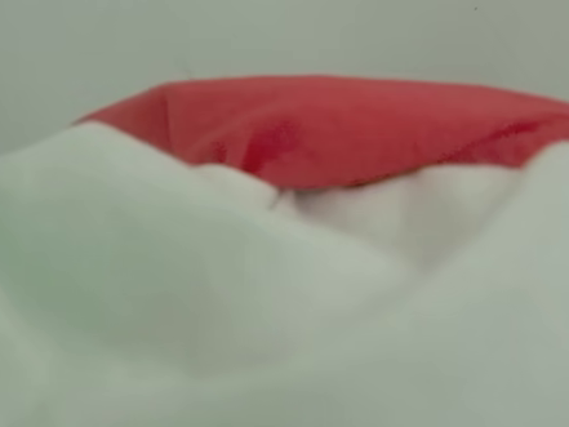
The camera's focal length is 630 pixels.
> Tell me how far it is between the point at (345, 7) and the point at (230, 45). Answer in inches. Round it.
7 in.
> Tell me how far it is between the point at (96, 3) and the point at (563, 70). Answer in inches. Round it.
40 in.
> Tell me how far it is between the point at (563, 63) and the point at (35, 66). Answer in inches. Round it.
42 in.
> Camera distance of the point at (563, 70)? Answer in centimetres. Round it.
130 cm.
